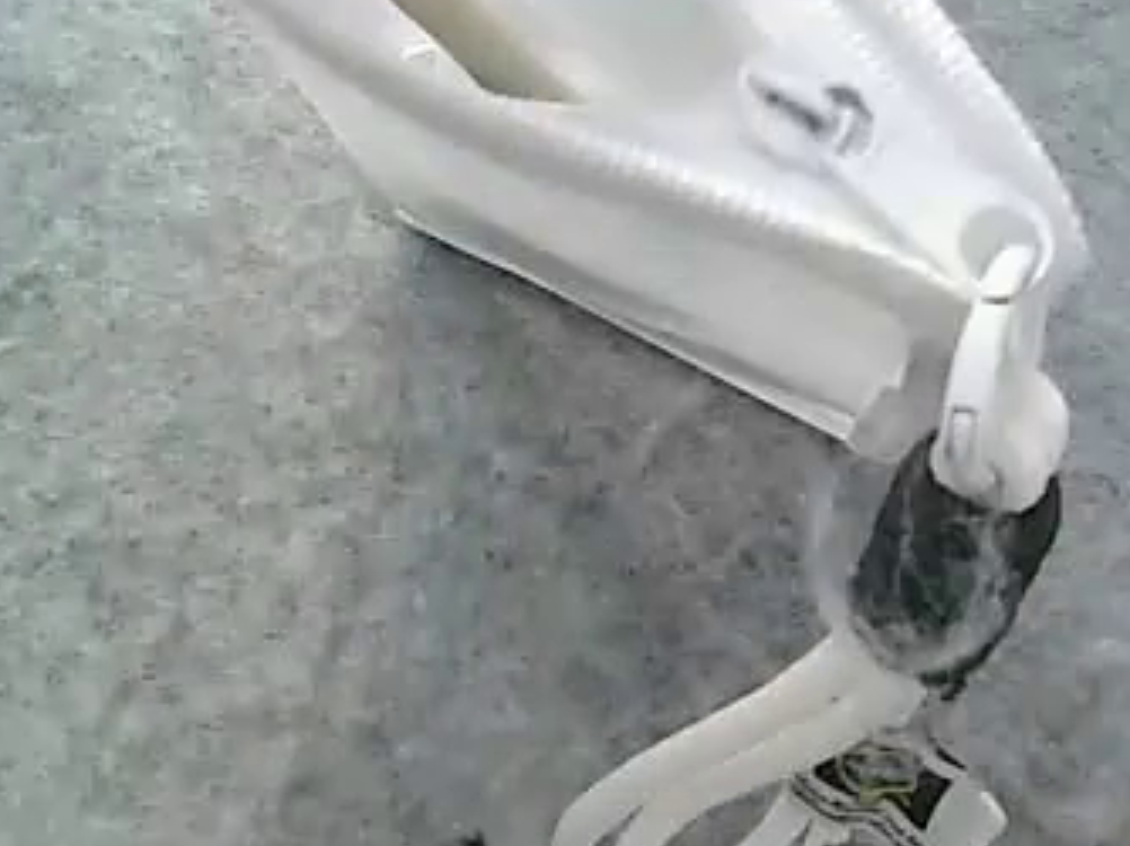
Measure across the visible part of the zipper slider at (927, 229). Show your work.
Real size: about 4.0 cm
Opposite edges: (851, 86), (1054, 469)
Apparent size = sqrt((1054 - 851)^2 + (469 - 86)^2) = 433 px
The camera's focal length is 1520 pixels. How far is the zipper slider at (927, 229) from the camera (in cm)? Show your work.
Depth = focal length * real size / apparent size = 1520 * 4.0 / 433 = 14.0 cm
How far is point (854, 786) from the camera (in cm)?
19.8
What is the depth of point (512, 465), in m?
0.302
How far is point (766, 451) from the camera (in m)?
0.317
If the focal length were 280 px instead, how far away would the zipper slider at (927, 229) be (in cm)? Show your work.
Depth = focal length * real size / apparent size = 280 * 4.0 / 433 = 2.6 cm
